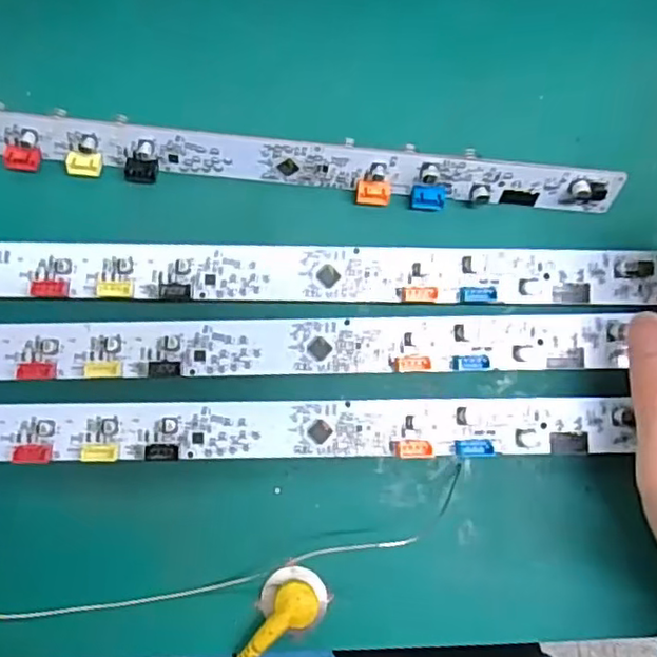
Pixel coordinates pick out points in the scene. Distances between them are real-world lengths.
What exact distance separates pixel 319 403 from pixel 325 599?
7.5 cm

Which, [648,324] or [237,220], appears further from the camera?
[237,220]

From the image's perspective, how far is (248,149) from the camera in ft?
0.870

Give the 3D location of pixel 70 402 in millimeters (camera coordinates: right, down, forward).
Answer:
(-98, 28, 251)

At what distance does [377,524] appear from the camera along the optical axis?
0.269 m

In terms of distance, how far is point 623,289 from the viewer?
10.84 inches

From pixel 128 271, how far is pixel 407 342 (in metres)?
0.112

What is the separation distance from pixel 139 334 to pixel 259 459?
0.067 m

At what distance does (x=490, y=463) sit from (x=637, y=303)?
8.6 centimetres

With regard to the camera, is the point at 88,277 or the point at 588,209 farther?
the point at 588,209

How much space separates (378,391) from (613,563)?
0.373ft

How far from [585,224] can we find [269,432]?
157 mm

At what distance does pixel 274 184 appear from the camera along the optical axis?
0.910 ft

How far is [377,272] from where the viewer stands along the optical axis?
10.52 inches

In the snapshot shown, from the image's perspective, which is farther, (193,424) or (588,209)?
(588,209)

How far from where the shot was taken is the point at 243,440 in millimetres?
256

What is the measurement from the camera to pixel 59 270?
255 millimetres

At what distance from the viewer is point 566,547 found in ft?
0.899

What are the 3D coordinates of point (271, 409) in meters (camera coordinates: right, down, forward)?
(-0.022, 0.031, 0.259)

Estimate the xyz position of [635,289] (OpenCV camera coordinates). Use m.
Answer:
(0.120, -0.015, 0.276)

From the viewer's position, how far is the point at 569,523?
275 millimetres
